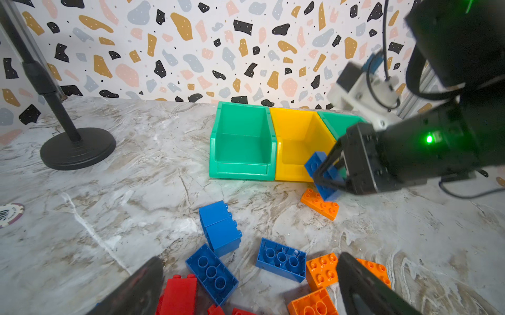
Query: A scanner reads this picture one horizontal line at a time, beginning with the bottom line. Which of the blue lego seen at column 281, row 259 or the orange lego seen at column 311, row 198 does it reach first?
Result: the blue lego
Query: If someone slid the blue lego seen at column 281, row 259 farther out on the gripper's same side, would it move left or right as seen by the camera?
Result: right
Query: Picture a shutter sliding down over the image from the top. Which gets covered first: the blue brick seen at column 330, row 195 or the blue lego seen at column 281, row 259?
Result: the blue brick
